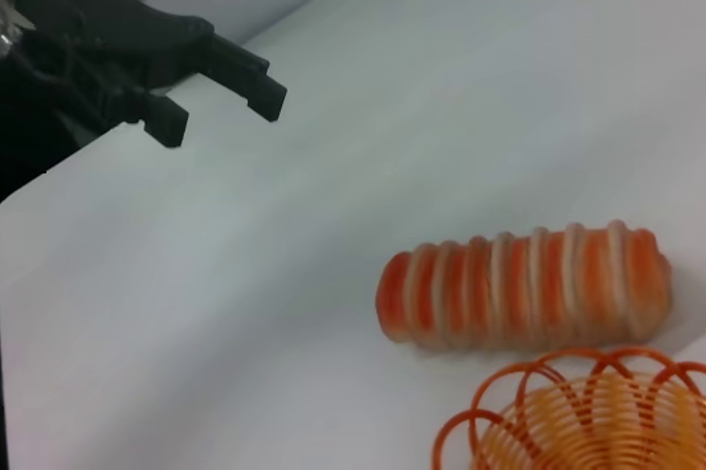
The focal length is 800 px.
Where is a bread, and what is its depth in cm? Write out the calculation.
Pixel: (526, 285)
Edges: (375, 305), (670, 277)
Size in the image = sqrt((670 - 375)**2 + (305 - 277)**2) = 296 px
Physical size ~ 13.9 cm
Distance = focal length * physical size / size in the image = 800 * 13.9 / 296 = 37.6 cm
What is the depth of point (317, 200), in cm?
58.0
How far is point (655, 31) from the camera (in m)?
0.546
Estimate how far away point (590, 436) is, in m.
0.322
